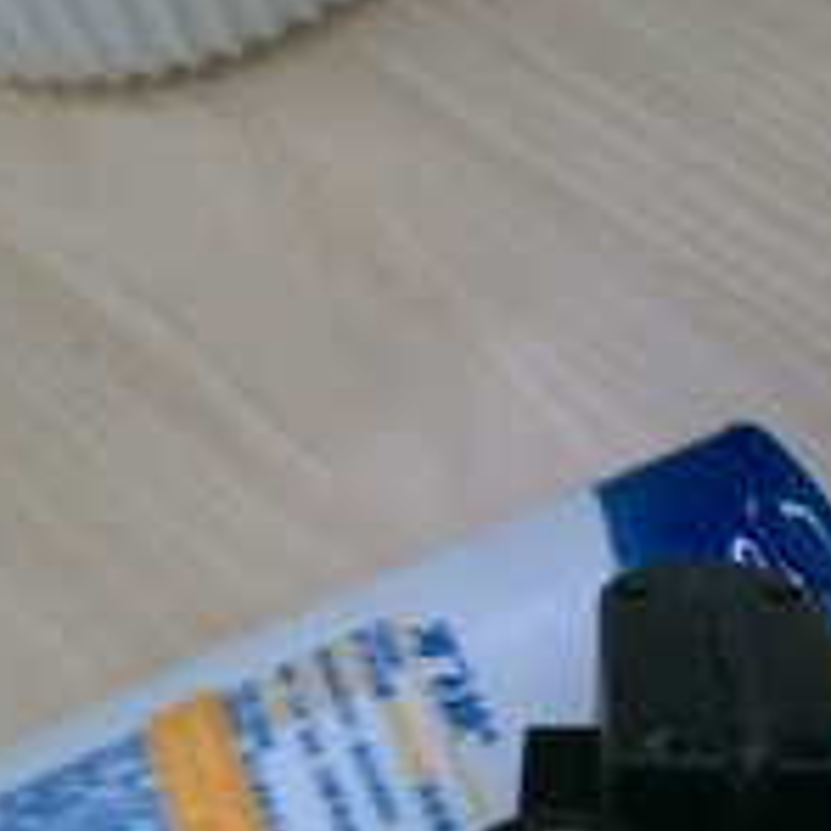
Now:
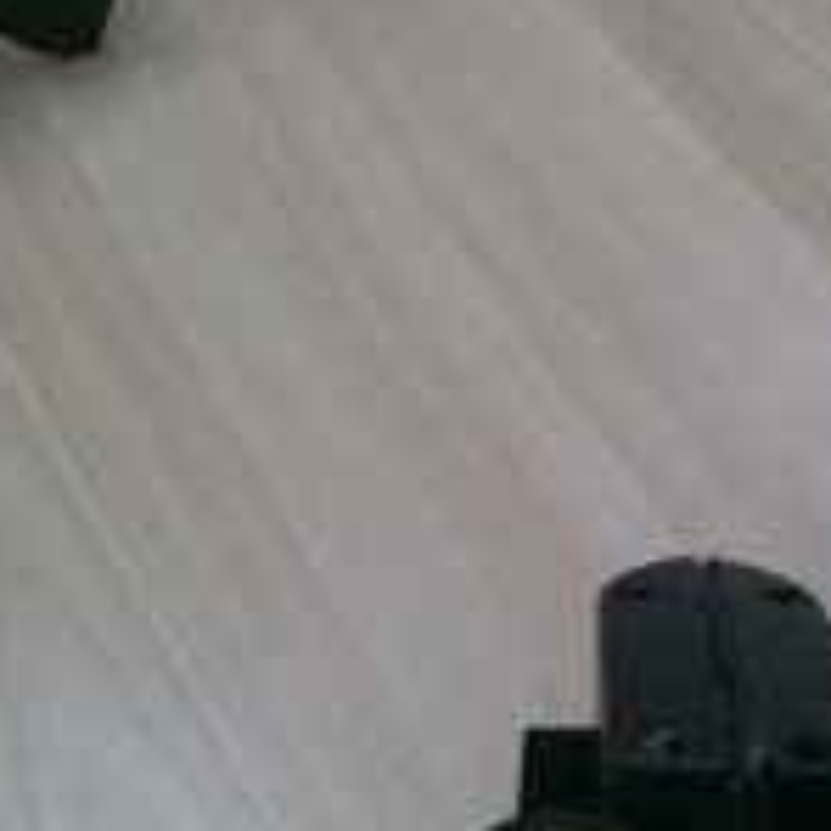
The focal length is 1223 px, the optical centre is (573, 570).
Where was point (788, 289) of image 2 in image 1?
out of view
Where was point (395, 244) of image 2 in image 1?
out of view
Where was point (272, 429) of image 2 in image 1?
out of view
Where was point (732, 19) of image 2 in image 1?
out of view
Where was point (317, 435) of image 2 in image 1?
out of view
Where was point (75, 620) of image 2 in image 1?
out of view
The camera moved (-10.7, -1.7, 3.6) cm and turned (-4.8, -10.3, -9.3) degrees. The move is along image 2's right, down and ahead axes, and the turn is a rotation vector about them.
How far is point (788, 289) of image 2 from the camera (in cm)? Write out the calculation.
In image 1: out of view, so can't triangulate
Estimated depth ~ 16.6 cm
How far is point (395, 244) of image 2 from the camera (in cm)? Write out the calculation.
In image 1: out of view, so can't triangulate
Estimated depth ~ 18.3 cm
